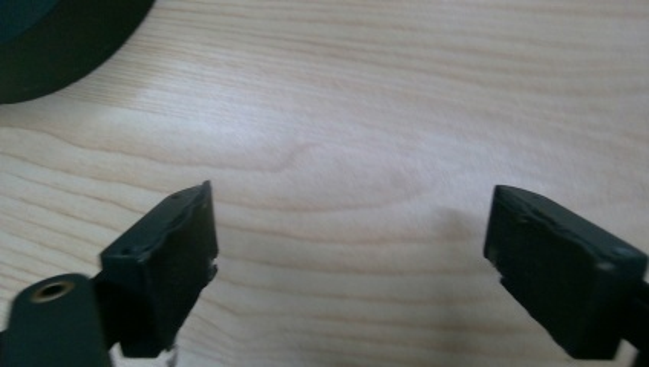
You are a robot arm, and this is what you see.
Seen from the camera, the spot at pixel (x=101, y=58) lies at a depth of 13.8 cm.
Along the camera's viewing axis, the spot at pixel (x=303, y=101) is 12.6 cm out.
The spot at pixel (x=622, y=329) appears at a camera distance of 6.2 cm.
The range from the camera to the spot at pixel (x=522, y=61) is 12.0 cm.
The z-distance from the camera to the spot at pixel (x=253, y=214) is 12.1 cm.
